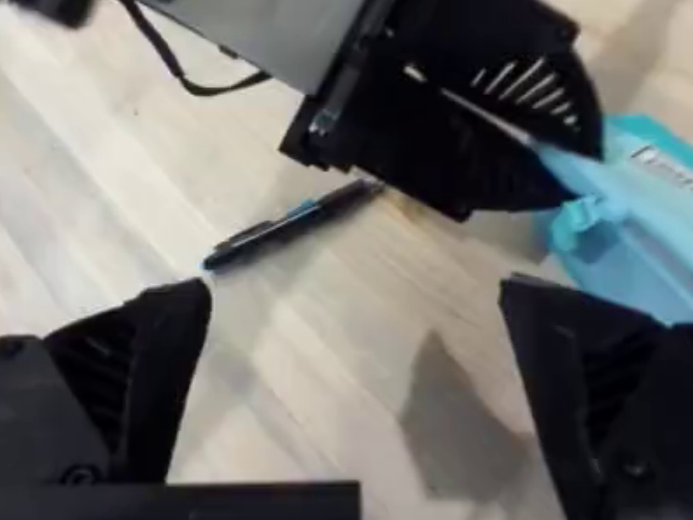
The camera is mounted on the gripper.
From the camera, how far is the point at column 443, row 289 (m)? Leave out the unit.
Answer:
0.368
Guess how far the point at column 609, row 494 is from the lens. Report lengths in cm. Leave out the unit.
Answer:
10.8
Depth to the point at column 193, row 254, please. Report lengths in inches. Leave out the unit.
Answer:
17.9
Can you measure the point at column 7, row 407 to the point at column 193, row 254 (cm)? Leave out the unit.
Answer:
33.1
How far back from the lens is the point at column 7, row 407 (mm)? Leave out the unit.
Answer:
128
